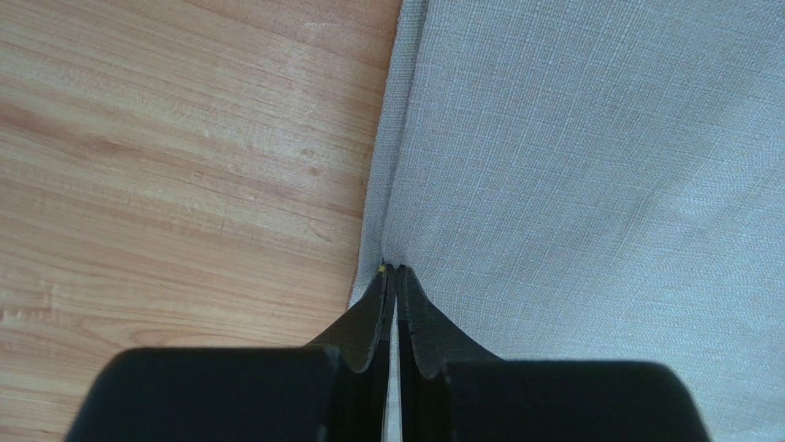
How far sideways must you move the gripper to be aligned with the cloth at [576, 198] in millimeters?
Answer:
right by 63
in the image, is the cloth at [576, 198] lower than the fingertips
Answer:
no
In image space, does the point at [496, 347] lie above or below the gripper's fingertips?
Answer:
below
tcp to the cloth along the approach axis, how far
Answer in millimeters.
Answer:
16
